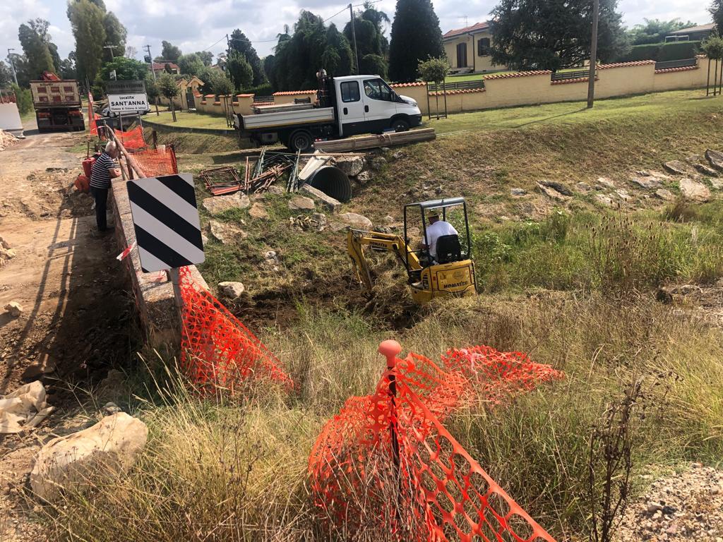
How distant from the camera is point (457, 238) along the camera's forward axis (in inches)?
305

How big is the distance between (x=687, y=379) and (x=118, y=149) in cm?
990

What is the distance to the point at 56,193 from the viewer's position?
13.0 meters

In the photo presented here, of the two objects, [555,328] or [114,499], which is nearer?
[114,499]

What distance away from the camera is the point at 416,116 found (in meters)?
17.2

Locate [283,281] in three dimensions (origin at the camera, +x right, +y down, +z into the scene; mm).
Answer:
(-1379, 193, 9227)

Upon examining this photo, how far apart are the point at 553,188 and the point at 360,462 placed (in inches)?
514

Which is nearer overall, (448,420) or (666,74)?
(448,420)

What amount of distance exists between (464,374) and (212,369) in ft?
6.19

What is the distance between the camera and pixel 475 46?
171 feet

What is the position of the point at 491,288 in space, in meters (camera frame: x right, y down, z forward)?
(2.21, 0.31, 8.90)

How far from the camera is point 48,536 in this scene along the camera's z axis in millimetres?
2398

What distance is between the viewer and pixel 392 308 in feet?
27.5

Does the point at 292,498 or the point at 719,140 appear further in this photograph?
the point at 719,140

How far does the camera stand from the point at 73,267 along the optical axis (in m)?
7.73

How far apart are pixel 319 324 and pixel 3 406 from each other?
3745 millimetres

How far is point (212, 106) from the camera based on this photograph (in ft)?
109

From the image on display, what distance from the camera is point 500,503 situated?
2.49 metres

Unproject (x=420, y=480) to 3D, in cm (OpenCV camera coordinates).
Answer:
(29, 102, 254)

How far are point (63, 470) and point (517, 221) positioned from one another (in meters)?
11.4

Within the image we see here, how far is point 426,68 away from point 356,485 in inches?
853

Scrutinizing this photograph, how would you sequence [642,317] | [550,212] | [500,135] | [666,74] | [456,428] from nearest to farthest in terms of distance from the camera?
[456,428]
[642,317]
[550,212]
[500,135]
[666,74]

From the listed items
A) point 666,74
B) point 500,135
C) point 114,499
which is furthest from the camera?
point 666,74
